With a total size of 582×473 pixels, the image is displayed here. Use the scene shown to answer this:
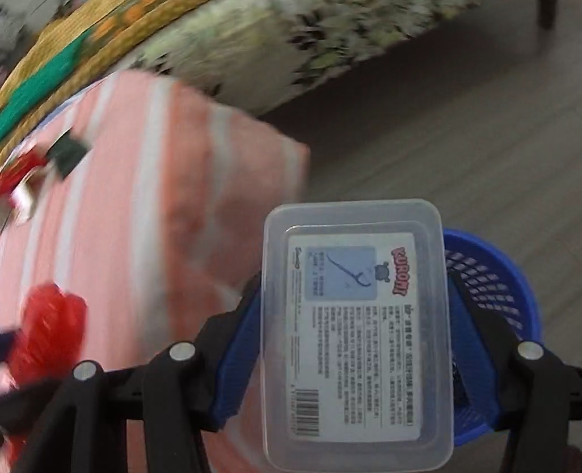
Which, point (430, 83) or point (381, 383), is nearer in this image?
point (381, 383)

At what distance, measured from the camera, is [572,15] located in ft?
2.402

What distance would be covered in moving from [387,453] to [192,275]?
19.9 cm

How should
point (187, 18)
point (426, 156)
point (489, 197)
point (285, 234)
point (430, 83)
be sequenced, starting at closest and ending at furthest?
point (285, 234), point (187, 18), point (489, 197), point (426, 156), point (430, 83)

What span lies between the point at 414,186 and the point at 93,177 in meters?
0.610

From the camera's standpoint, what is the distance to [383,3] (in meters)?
0.558

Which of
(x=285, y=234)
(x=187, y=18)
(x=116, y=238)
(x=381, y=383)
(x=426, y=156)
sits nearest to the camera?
(x=381, y=383)

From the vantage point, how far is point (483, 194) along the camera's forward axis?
633 mm

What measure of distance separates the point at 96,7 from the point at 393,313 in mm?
1109

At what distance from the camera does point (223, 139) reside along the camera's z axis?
353mm

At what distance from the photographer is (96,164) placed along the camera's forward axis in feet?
1.093

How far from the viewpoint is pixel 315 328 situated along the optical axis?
0.102 m

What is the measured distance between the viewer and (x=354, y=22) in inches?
22.88

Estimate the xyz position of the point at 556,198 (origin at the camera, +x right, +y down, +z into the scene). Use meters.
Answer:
(0.537, -0.067, 0.561)

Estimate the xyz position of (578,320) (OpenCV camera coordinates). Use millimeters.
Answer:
(499, 169, 455)

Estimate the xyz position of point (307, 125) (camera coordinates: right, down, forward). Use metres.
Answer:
(0.039, -0.294, 0.899)

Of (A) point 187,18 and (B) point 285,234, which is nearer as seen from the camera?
(B) point 285,234

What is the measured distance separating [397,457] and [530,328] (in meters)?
0.308

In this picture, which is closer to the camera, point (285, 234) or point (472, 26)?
point (285, 234)

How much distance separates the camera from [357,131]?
2.716 ft

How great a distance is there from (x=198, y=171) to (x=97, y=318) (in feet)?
0.490

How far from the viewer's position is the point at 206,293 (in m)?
0.265

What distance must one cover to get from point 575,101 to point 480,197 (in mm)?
421
